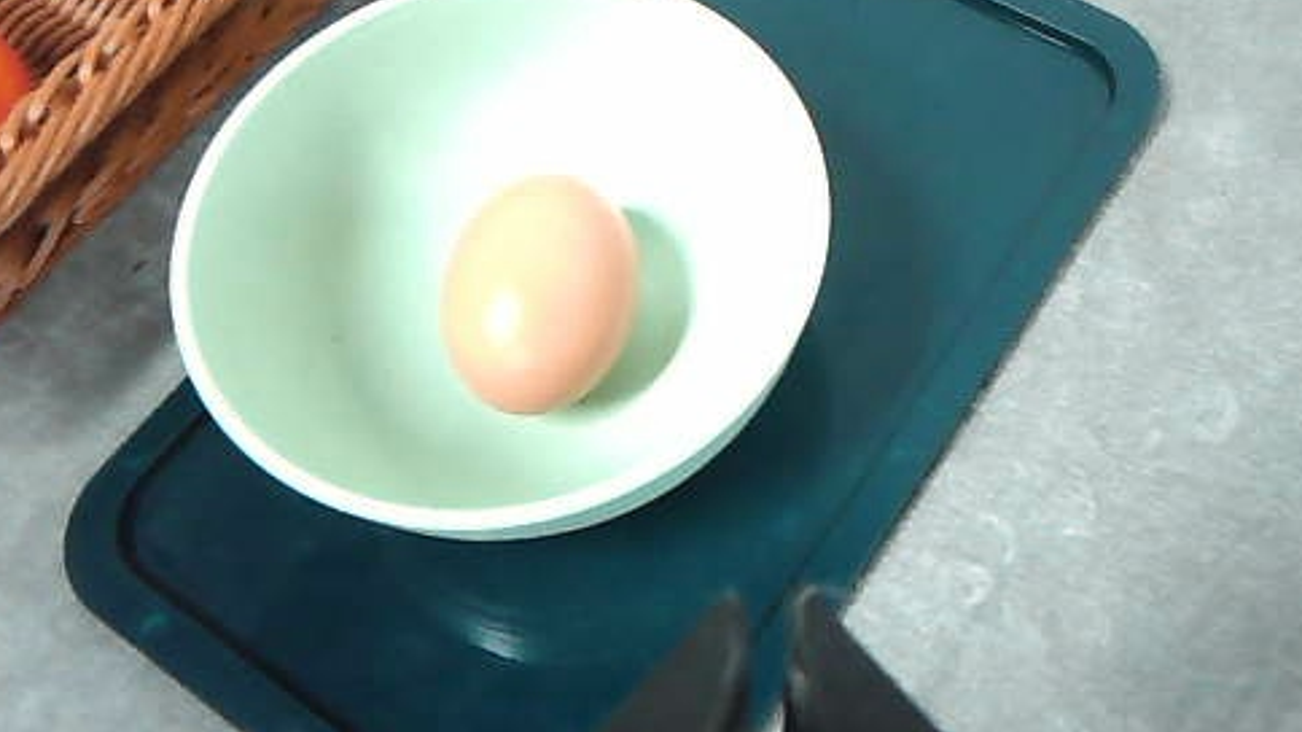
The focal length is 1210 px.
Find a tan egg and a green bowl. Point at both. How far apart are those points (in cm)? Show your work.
Tan egg: at (539, 297), depth ≈ 26.1 cm
Green bowl: at (340, 216), depth ≈ 28.2 cm
Gap in the image plane ≈ 5.3 cm
Depth gap = 28.2 - 26.1 = 2.1 cm
Straight-line distance = √(gap in the image plane² + depth gap²) = √(5.3² + 2.1²) = 5.7 cm
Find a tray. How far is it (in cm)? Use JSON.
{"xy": [956, 106], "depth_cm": 32.4}
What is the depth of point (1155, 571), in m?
0.271
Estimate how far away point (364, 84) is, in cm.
27.7
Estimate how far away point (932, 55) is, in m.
0.331
